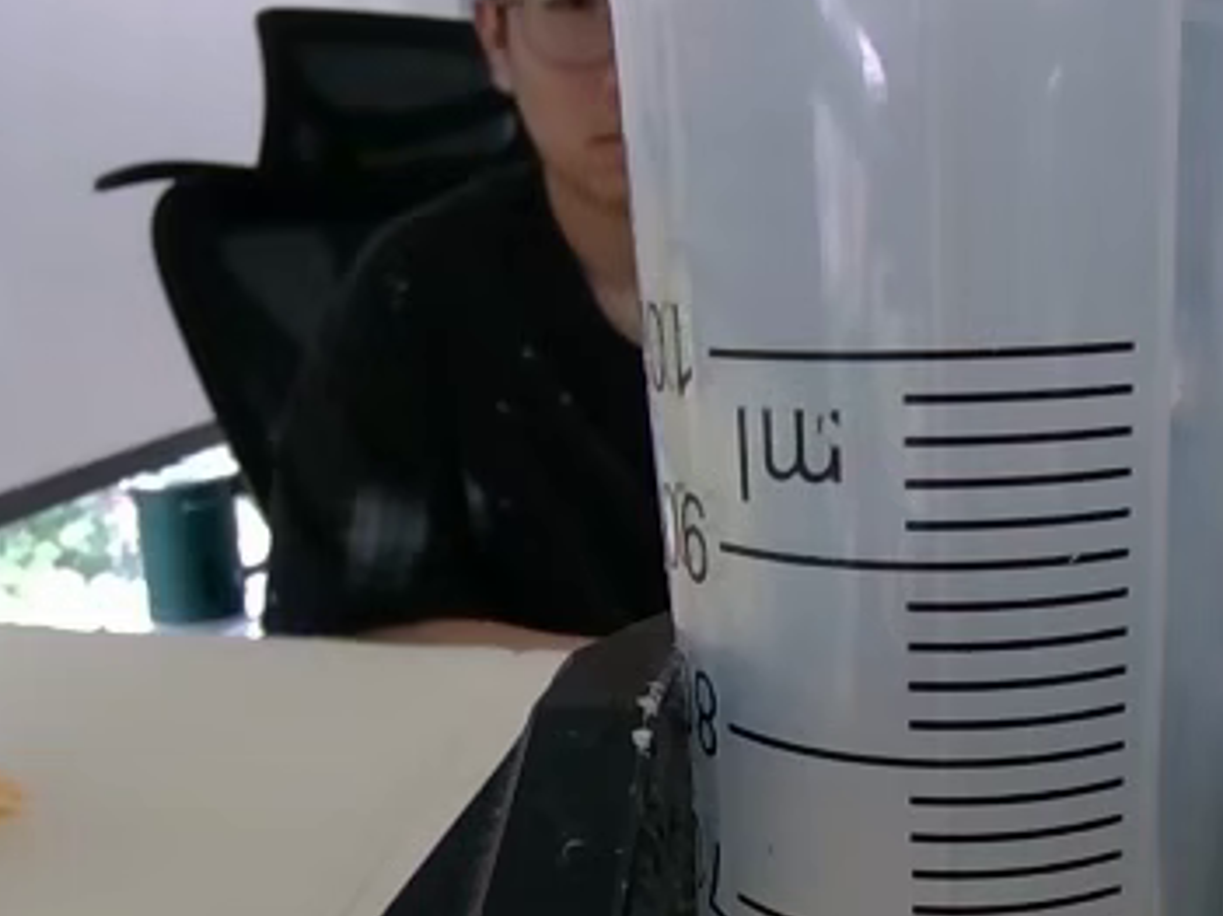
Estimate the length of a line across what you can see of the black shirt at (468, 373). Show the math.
Physical size ~ 28.5 cm
Endpoints: (468, 187), (468, 617)
Size in pixels = 617 - 187 = 430 px
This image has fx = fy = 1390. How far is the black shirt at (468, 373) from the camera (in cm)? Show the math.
Distance = focal length * physical size / size in pixels = 1390 * 28.5 / 430 = 92.1 cm
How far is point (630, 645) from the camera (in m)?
0.093
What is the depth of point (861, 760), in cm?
7.7
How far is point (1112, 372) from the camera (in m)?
0.071
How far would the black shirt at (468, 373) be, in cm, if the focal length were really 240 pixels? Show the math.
Distance = focal length * physical size / size in pixels = 240 * 28.5 / 430 = 15.9 cm
